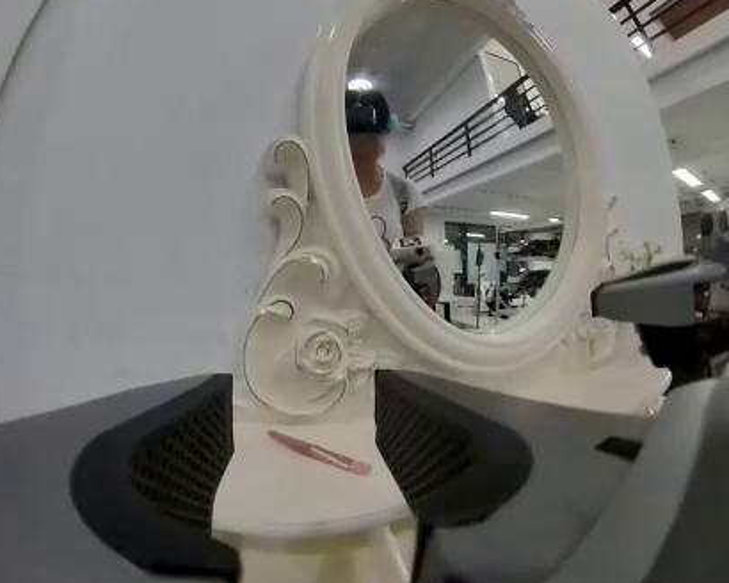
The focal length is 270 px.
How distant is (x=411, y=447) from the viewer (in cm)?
8.1

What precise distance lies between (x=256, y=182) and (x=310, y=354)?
0.688ft

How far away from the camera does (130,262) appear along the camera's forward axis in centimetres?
25.1

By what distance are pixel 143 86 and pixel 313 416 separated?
0.49 meters

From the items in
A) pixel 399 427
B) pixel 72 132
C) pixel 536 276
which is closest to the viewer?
pixel 399 427

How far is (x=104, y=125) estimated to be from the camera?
20.7 centimetres

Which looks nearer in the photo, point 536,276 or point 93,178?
point 93,178

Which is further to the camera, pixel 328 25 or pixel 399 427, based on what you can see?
pixel 328 25

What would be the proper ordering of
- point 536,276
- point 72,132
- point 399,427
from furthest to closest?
point 536,276
point 72,132
point 399,427

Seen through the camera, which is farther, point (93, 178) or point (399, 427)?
point (93, 178)

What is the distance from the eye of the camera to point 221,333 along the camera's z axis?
0.967 feet

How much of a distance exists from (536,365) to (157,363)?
522 mm

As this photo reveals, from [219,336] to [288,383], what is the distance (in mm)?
100

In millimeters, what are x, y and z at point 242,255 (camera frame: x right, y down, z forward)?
(-142, -40, 291)

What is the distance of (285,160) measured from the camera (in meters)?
0.25

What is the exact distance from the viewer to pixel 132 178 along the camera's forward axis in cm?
23.5

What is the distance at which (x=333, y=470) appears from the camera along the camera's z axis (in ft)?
0.77

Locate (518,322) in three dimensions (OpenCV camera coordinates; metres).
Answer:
(0.238, 0.053, 0.414)

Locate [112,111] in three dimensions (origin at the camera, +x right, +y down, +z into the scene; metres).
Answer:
(-0.336, -0.238, 0.207)

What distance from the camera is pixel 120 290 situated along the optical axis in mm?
251

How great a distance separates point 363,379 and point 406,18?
0.56m

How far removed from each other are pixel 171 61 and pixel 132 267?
30.3 centimetres

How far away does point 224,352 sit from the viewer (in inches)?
11.73
